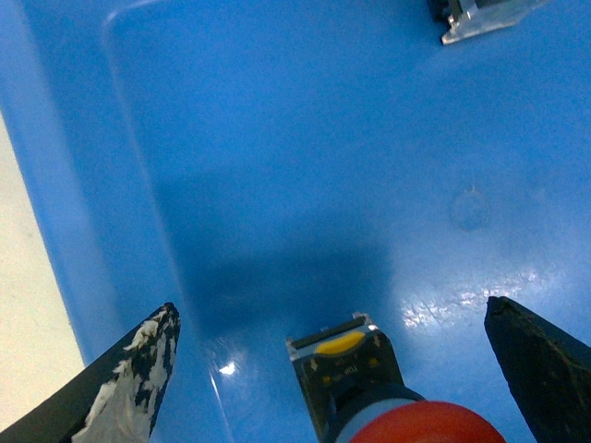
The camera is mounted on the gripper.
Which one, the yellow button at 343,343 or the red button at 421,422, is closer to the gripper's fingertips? yellow button
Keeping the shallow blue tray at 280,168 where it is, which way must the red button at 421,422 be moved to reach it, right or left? left
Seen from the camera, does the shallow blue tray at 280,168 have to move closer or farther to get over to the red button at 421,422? closer
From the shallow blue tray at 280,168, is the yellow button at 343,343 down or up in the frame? down
